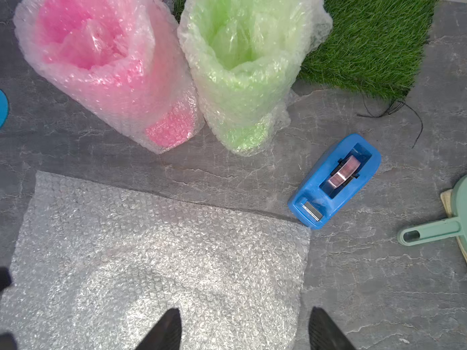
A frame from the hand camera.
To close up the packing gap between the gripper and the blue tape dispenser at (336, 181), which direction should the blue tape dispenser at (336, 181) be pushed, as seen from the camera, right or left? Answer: left
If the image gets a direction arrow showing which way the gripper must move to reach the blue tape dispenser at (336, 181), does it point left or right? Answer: right
